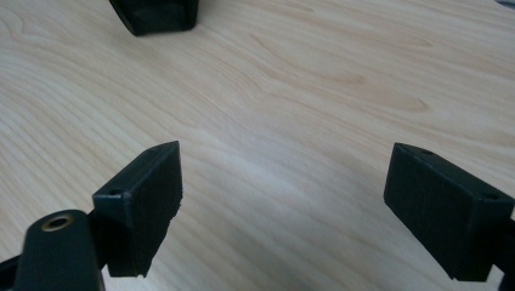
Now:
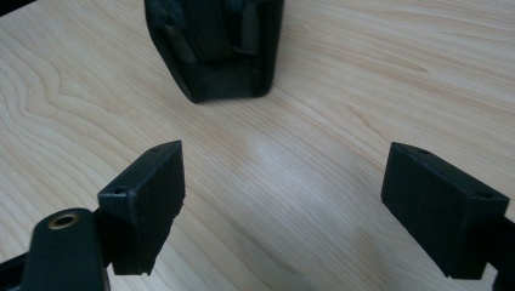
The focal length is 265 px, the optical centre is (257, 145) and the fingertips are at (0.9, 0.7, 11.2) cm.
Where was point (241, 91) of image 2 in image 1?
[172, 25]
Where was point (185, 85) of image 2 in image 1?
[126, 20]
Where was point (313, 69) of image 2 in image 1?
[229, 10]
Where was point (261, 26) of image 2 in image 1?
out of view
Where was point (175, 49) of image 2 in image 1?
out of view
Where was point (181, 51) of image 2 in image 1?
out of view
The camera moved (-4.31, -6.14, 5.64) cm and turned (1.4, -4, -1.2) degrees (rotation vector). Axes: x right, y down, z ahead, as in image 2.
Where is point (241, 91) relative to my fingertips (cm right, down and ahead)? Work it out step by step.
Match in image 1: (172, 25)
Lens distortion: small
Corrected for the turn = (172, 25) rotated by (-1.4, 4, 1.2) degrees = (195, 33)
Parallax in y = 33 - 91 = -58 px
Pixels from centre = 33 - 145 = -112 px
Depth = (focal length * move down - pixels from centre * move ahead) / parallax = (265 * (-6.14) - (-112) * 5.64) / (-58) = (-1627.1 - (-631.68)) / (-58) = -995.42 / (-58) = 17.2 cm
Right of the camera = (x - centre x) * depth / focal length = (241 - 257) * 17.2 / 265 = -1.0 cm
Down from the camera = (y - centre y) * depth / focal length = (91 - 145) * 17.2 / 265 = -3.5 cm
Offset = (right, down, depth) - fingertips = (-1.0, -3.5, 17.2) - (0.9, 0.7, 11.2) = (-1.9, -4.2, 6.0) cm
If I closed now, would that point be between the fingertips? no
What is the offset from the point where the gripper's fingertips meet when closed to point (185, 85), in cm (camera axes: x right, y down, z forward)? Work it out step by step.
Match in image 1: (126, 20)
Lens distortion: small
Corrected for the turn = (126, 20) rotated by (-1.4, 4, 1.2) degrees = (152, 29)
Parallax in y = 29 - 85 = -56 px
Pixels from centre = 29 - 145 = -116 px
Depth = (focal length * move down - pixels from centre * move ahead) / parallax = (265 * (-6.14) - (-116) * 5.64) / (-56) = (-1627.1 - (-654.24)) / (-56) = -972.86 / (-56) = 17.4 cm
Right of the camera = (x - centre x) * depth / focal length = (185 - 257) * 17.4 / 265 = -4.7 cm
Down from the camera = (y - centre y) * depth / focal length = (85 - 145) * 17.4 / 265 = -3.9 cm
Offset = (right, down, depth) - fingertips = (-4.7, -3.9, 17.4) - (0.9, 0.7, 11.2) = (-5.6, -4.6, 6.2) cm
If I closed now, would that point be between the fingertips? no
